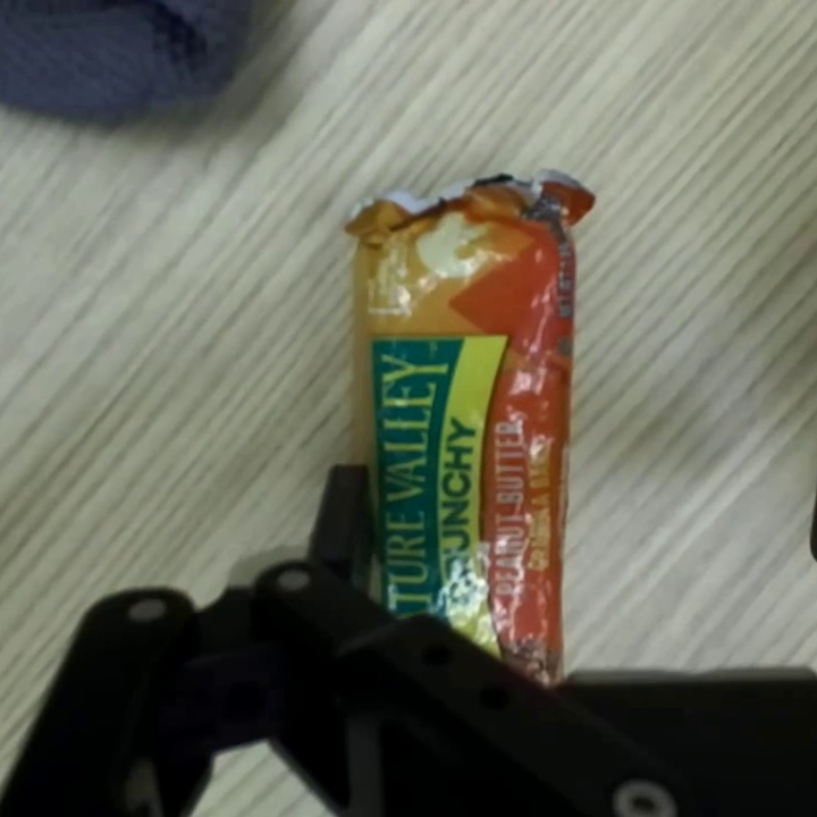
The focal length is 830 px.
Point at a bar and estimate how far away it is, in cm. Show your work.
Location: (463, 431)
Opposite edges: (357, 412), (569, 428)
Size in the image = √((569 − 357)² + (428 − 412)²) = 213 px
Real size ≈ 4.0 cm
Distance from the camera = focal length × real size / size in the image = 830 × 4.0 / 213 = 15.6 cm
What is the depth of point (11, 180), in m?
0.161
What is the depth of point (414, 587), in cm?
15.7
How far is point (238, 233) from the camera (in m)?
0.168
